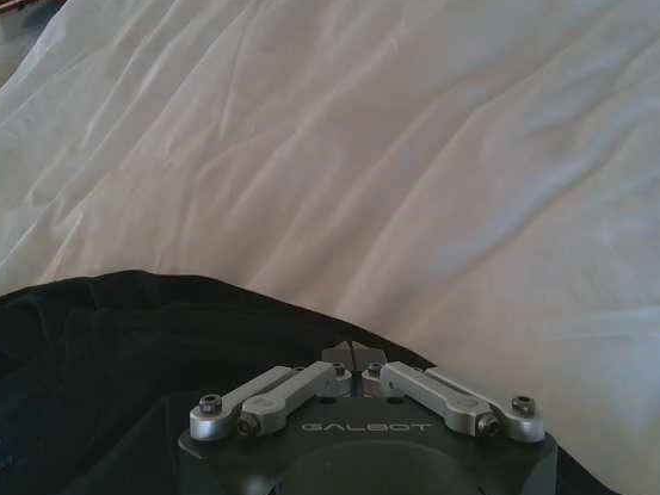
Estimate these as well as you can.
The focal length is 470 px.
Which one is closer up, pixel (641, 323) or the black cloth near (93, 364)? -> pixel (641, 323)
